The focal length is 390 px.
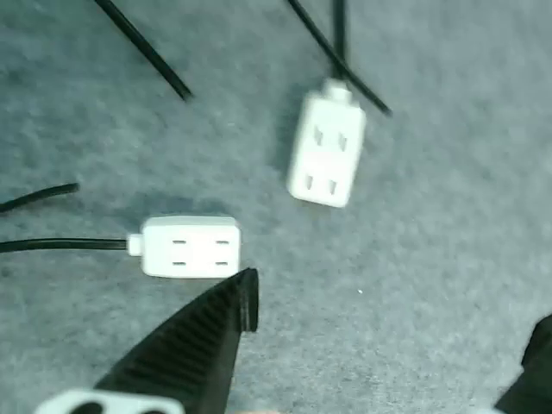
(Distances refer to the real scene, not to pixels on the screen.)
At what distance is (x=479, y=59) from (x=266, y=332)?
0.630 feet

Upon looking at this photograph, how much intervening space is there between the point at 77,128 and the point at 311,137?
0.121 m

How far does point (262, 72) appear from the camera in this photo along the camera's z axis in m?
0.193

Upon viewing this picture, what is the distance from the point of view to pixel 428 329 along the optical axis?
0.794 feet

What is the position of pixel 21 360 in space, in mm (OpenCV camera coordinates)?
(-170, 98, 249)

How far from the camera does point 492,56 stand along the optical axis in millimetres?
191

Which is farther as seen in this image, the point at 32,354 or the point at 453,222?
the point at 32,354

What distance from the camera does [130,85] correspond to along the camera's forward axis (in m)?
0.195

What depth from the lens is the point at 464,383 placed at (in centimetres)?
25.6

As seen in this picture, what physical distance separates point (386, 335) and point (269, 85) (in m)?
0.165

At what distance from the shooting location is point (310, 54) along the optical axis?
0.625 ft

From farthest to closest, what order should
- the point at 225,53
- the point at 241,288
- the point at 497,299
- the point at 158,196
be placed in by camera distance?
the point at 497,299
the point at 158,196
the point at 225,53
the point at 241,288

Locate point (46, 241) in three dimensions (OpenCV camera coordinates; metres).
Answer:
(-0.131, 0.018, 0.214)

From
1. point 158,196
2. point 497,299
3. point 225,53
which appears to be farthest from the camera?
point 497,299

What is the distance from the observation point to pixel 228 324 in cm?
10.2

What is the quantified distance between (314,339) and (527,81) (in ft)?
0.608

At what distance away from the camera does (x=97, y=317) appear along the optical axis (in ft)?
0.784

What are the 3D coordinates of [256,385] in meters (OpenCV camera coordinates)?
(-0.019, 0.117, 0.257)

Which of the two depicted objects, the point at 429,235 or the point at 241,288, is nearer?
the point at 241,288

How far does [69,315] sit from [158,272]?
0.274 ft

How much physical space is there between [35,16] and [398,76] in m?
0.178

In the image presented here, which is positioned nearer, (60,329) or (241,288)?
(241,288)

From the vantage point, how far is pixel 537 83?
19.5cm
